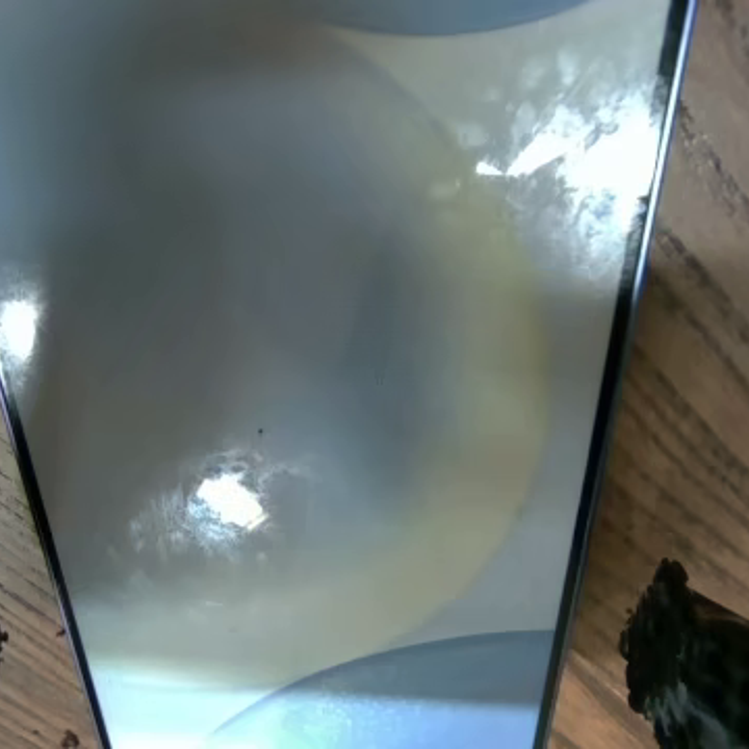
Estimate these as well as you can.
[request] Are the gripper fingertips closer than 1 inch to the phone located at (302,198)?
[reply] No.
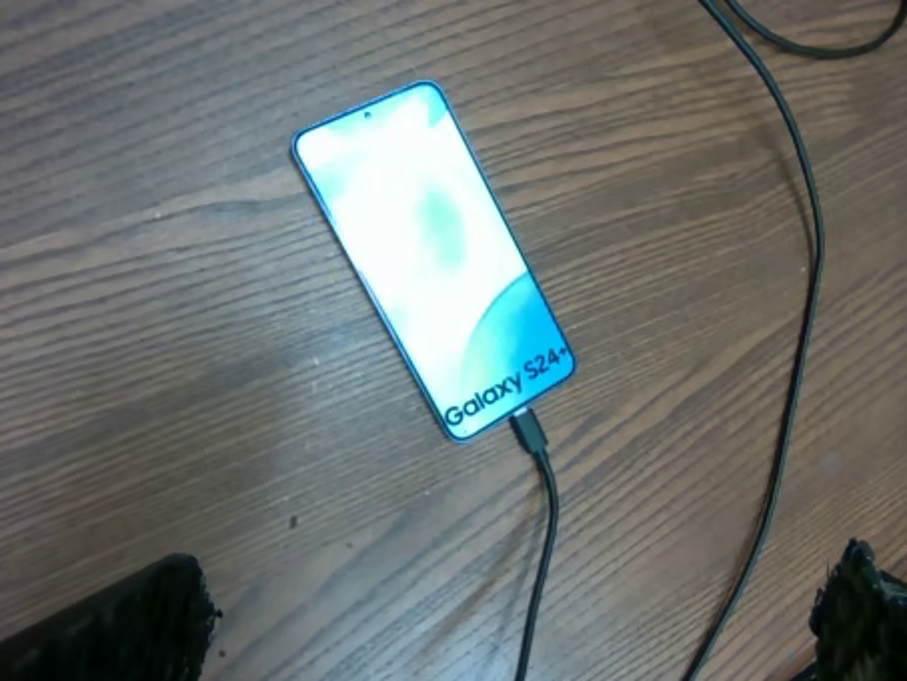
[request] Are the gripper fingertips closer than 24 inches to the phone located at (385,159)?
[reply] Yes.
